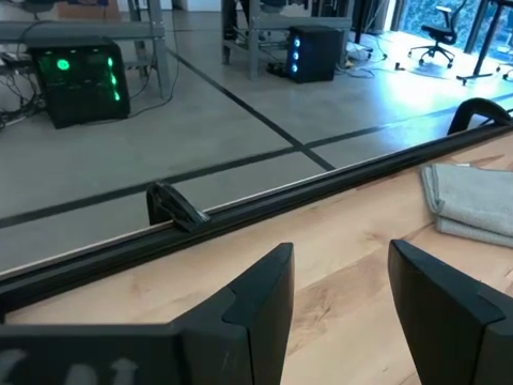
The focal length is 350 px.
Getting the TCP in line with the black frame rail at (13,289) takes 8.8 in left and 3.6 in down.
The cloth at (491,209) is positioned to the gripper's right.
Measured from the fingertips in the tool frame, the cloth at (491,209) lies 7.9 in right, 3.7 in down and 10.8 in forward.
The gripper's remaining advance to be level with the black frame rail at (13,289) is 4.4 in.
